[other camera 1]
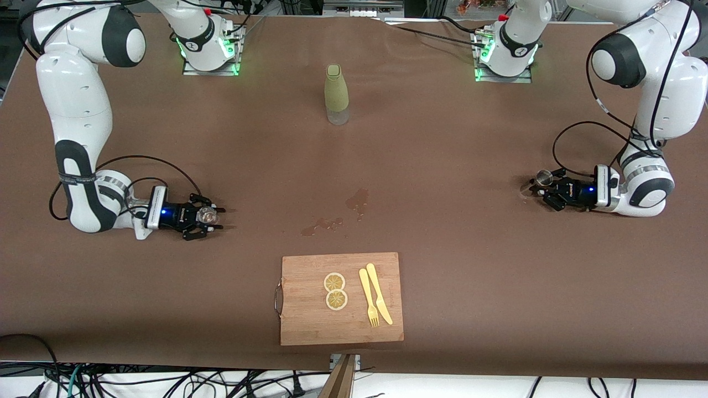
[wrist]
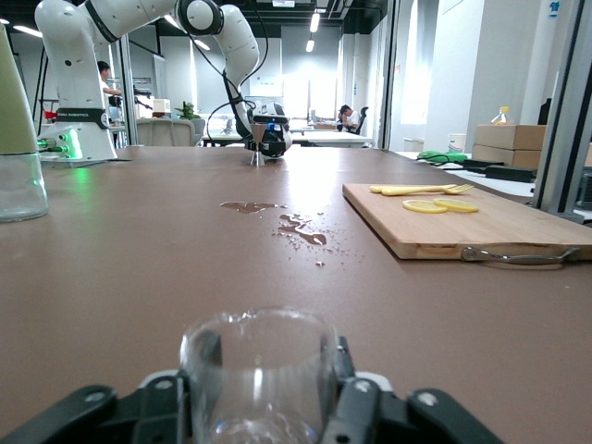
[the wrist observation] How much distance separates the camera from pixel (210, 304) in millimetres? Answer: about 254 millimetres
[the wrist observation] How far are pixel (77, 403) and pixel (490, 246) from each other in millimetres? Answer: about 345 millimetres
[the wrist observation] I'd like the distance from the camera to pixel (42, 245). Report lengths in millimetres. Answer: about 364 millimetres
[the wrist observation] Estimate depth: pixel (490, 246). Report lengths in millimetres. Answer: about 340 millimetres
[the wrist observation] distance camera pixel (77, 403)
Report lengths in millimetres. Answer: about 101 millimetres
